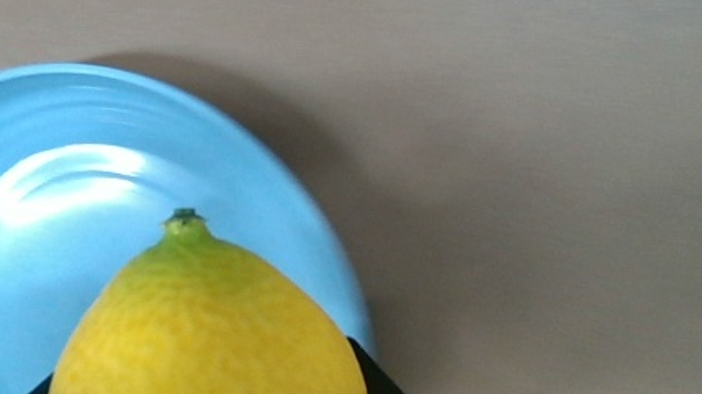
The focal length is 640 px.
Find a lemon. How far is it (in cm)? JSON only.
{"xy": [207, 393], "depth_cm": 10.0}
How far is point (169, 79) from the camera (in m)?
0.215
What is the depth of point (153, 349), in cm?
10.5
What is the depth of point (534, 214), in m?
0.194
